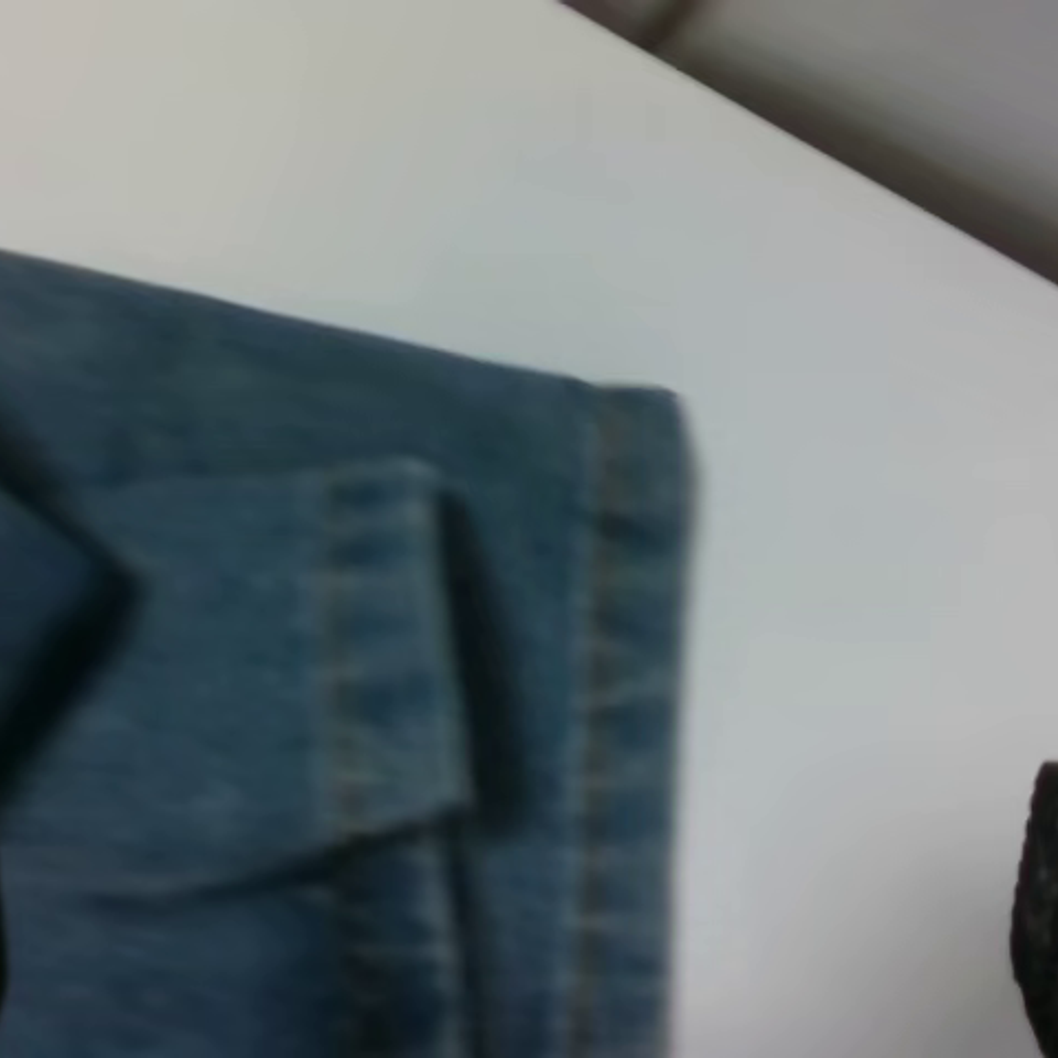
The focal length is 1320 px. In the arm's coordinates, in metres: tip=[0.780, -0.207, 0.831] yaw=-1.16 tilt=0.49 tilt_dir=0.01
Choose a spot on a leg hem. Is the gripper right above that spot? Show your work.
Leg hem: pixel (391, 717)
Spot straight below the gripper: (382, 769)
Error right in the picture ≈ 0.001 m
Error up in the picture ≈ 0.008 m
Picture right, in the arm's axes = (cos(yaw), sin(yaw)) = (cos(-1.16), sin(-1.16)) = (0.399, -0.917)
Picture up, in the arm's axes = (-sin(yaw), cos(yaw)) = (0.917, 0.399)
Move = error right × picture right + error up × picture up = 0.001 × (0.399, -0.917) + 0.008 × (0.917, 0.399) = (0.008, 0.002) m
Goal = tip + move = (0.780, -0.207) + (0.008, 0.002) = (0.788, -0.205) m
Distance to move = √(0.008² + 0.002²) = 0.008 m
Lined up (within 0.02 m)? 0.008 < 0.02, so yes
